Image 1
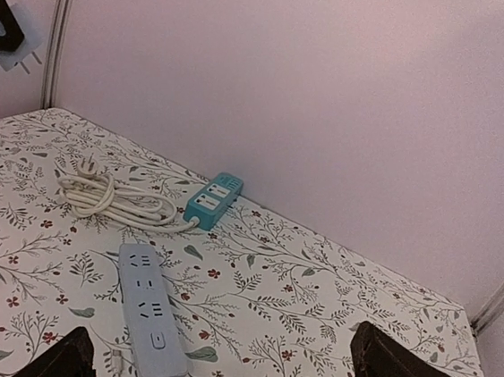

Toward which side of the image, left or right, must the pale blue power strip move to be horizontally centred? Right
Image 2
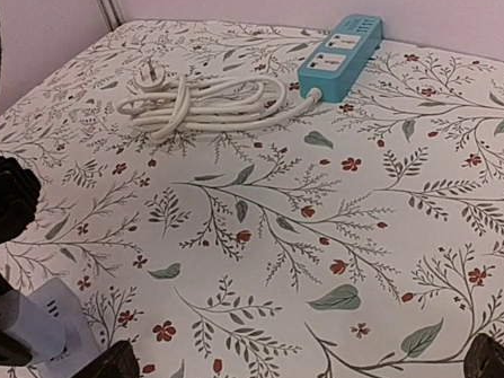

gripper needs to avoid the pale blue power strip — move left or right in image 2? Left
